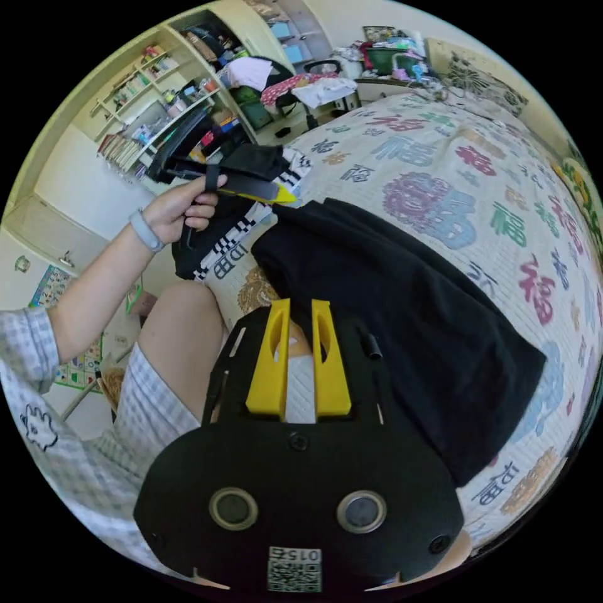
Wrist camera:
### Estimate the camera's range to point [350, 159].
Options: 34.9 centimetres | 23.4 centimetres
34.9 centimetres

### Estimate the camera's range to point [335, 190].
Options: 32.9 centimetres | 155.2 centimetres | 71.5 centimetres
32.9 centimetres

### Estimate the camera's range to point [229, 293].
Options: 120.0 centimetres | 33.3 centimetres | 63.2 centimetres
33.3 centimetres

### Estimate the camera's range to point [413, 176].
Options: 27.7 centimetres | 14.0 centimetres | 7.1 centimetres | 54.9 centimetres
27.7 centimetres

### Estimate the camera's range to point [234, 199].
Options: 116.1 centimetres | 77.0 centimetres | 33.9 centimetres | 51.1 centimetres
33.9 centimetres

### Estimate the camera's range to point [408, 232].
Options: 25.1 centimetres | 14.6 centimetres
25.1 centimetres

